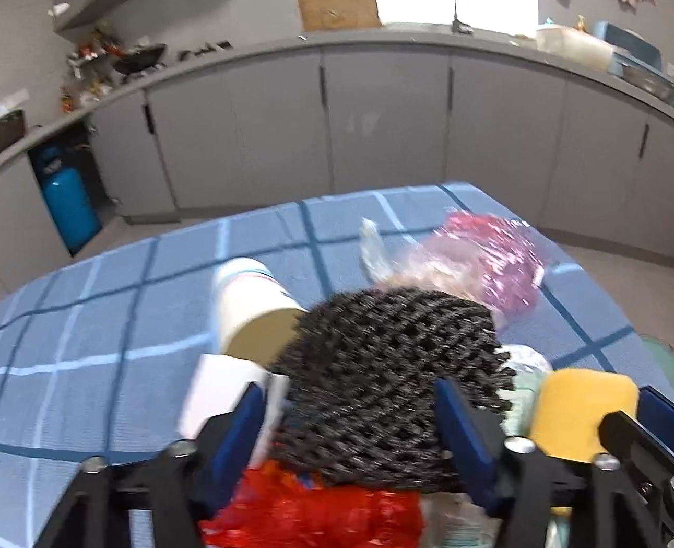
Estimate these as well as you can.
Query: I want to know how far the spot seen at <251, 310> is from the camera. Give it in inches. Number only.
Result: 7.7
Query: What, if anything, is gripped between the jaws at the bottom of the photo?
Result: Nothing, as far as can be seen
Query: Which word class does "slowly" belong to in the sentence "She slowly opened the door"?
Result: "Slowly" is an adverb, since it describes how she opened the door.
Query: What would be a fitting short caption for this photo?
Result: Gripper over a cluttered kitchen table
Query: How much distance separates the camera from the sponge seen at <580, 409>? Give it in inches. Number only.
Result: 3.9
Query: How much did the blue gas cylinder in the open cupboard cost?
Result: The photo doesn't show what the cylinder cost, so I can't tell.
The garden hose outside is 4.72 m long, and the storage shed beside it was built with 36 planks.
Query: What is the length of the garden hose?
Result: The garden hose is 4.72 m long.
